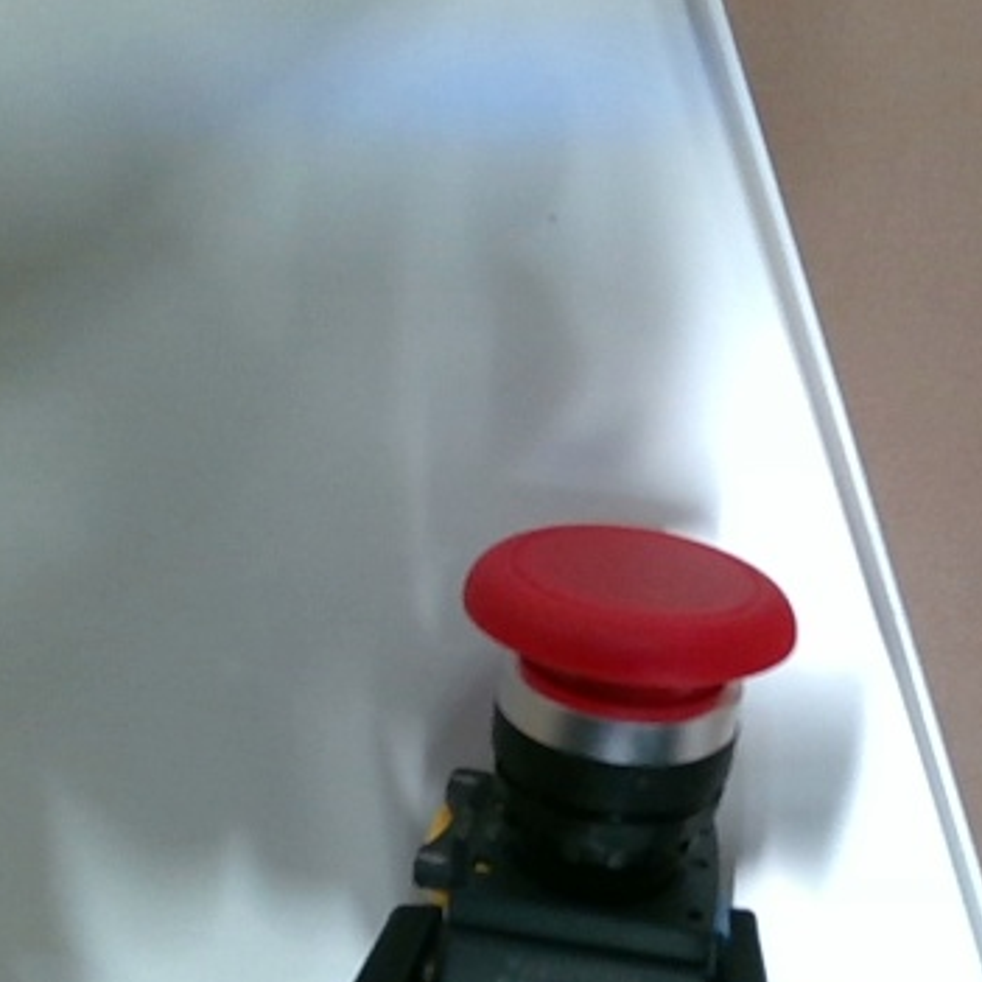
please estimate depth for the red cap
[inches]

Its depth is about 5 inches.

With the gripper opened to 3 inches, will the red cap fit between the fingers? (Y/N)

Y

